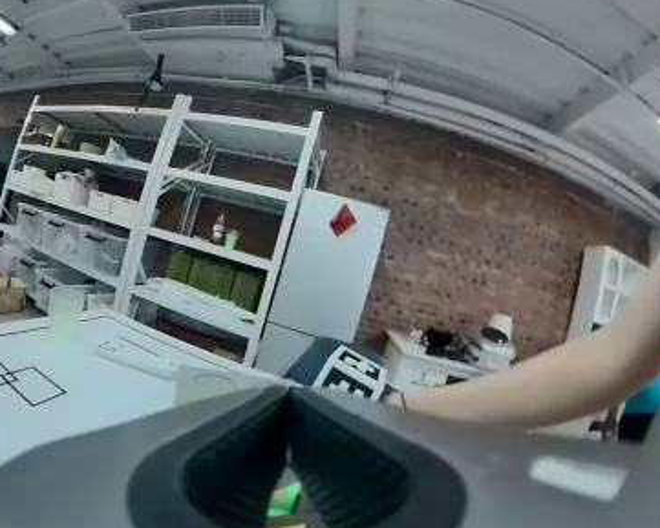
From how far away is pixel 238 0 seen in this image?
1.517 m

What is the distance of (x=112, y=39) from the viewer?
1881 mm

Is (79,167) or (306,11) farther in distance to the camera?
(79,167)

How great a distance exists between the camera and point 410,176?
228.8cm

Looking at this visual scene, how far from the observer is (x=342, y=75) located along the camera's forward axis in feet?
6.135

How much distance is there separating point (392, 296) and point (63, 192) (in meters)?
2.899

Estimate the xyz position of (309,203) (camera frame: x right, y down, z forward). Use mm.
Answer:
(-115, -361, 1622)

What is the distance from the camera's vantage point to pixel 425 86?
225.7 cm

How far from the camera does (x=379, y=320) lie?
2.271 m

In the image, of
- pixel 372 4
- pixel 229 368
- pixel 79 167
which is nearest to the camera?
pixel 229 368

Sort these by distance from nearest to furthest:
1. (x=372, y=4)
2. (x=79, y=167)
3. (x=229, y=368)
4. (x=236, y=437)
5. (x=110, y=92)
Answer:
1. (x=236, y=437)
2. (x=229, y=368)
3. (x=372, y=4)
4. (x=79, y=167)
5. (x=110, y=92)

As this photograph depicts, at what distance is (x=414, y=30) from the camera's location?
166.5cm

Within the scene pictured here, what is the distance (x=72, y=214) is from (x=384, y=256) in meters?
2.657

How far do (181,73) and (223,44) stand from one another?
77.4cm

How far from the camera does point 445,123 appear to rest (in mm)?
2103

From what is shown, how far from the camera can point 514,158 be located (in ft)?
7.594

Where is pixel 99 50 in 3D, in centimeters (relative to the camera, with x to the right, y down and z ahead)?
(-263.3, -259.0, 204.0)

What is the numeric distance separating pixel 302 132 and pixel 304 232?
63.2cm

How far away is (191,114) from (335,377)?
6.618ft

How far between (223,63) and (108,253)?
188.1 centimetres

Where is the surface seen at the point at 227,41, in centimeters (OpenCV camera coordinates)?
(-73.4, -175.3, 168.0)

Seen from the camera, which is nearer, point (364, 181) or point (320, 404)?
point (320, 404)

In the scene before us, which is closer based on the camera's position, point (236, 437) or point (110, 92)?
point (236, 437)
